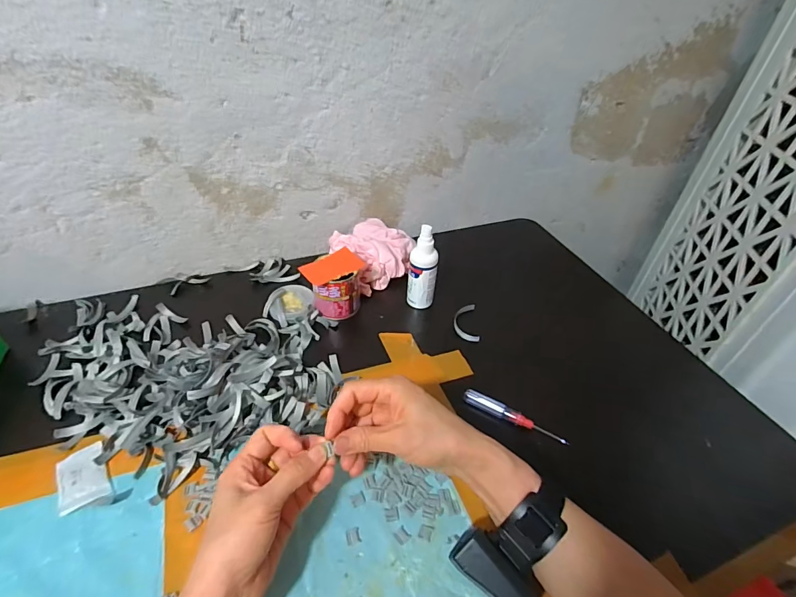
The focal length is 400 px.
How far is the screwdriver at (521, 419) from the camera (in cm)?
46.4
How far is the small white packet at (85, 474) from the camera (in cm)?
39.2
